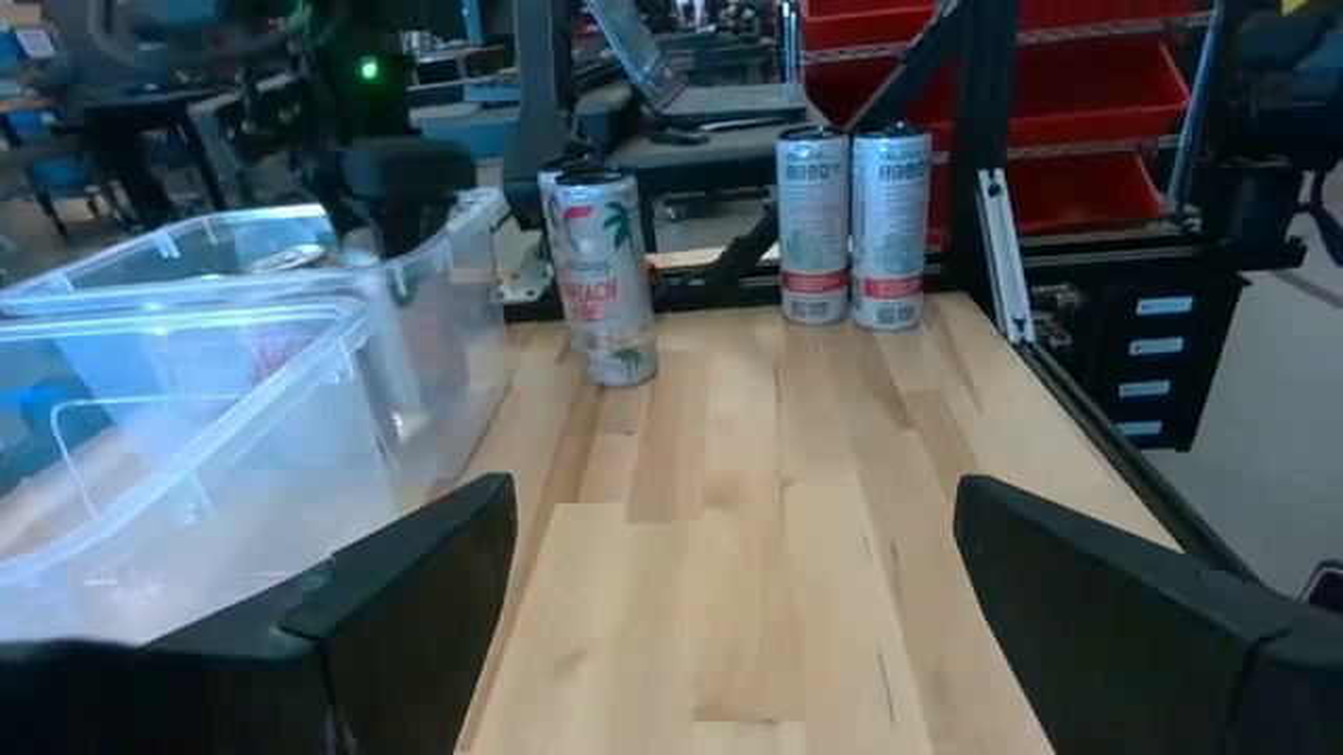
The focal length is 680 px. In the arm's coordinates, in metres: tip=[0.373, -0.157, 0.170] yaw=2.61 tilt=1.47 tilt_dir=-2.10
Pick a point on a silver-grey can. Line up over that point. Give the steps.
Silver-grey can: at (599, 252)
Where the gripper would land: below the picture
Error right in the picture ≈ -0.069 m
Error up in the picture ≈ 0.374 m
Picture right, in the arm's axes = (cos(yaw), sin(yaw)) = (cos(2.61), sin(2.61)) = (-0.862, 0.507)
Picture up, in the arm's axes = (-sin(yaw), cos(yaw)) = (-0.507, -0.862)
Move = error right × picture right + error up × picture up = -0.069 × (-0.862, 0.507) + 0.374 × (-0.507, -0.862) = (-0.130, -0.357) m
Target = tip + move = (0.373, -0.157) + (-0.130, -0.357) = (0.243, -0.514) m
Length of the move = √((-0.130)² + (-0.357)²) = 0.380 m
Lined up already (within 0.02 m)? 0.380 ≥ 0.02, so no
